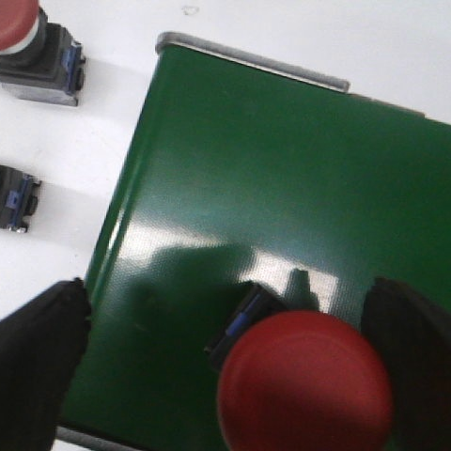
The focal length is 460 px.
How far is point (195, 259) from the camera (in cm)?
18.6
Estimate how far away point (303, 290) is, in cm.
18.9
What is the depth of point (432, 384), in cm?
8.6
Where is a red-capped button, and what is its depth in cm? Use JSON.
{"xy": [304, 382], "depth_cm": 9.9}
